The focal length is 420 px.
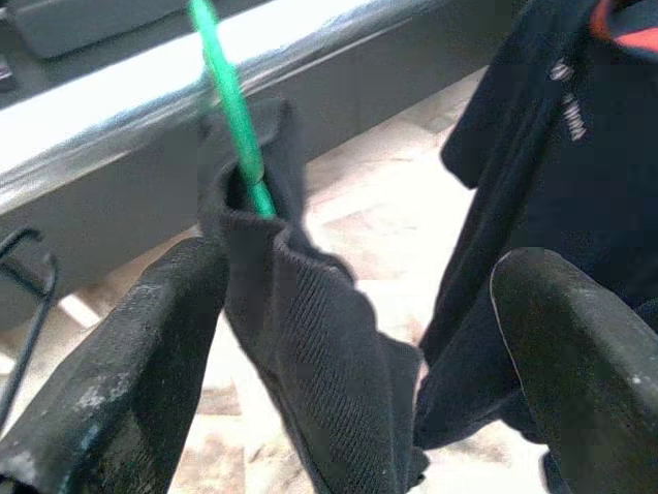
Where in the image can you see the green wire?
(230, 101)

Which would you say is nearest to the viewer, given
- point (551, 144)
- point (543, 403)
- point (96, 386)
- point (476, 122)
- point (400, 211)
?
point (96, 386)

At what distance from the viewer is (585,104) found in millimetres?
315

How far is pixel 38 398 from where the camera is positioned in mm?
55

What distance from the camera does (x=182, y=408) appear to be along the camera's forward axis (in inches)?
2.84

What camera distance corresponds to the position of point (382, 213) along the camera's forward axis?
3.836ft

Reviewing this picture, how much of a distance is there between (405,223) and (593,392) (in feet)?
3.570

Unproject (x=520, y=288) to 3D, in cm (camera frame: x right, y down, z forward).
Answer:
(4.1, 0.9, 8.9)

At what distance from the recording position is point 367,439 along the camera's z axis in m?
0.109

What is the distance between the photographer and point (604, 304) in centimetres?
7.0

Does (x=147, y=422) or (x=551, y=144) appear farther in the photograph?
(x=551, y=144)

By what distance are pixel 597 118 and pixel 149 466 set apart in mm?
356

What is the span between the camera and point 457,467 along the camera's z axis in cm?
78.1

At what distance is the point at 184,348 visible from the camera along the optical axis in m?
0.072

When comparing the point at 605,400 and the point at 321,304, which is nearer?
the point at 605,400

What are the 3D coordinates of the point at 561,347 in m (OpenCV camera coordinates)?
(0.042, 0.018, 0.074)

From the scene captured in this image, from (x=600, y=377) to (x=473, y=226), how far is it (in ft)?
1.589

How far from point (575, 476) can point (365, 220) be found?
1.098 m
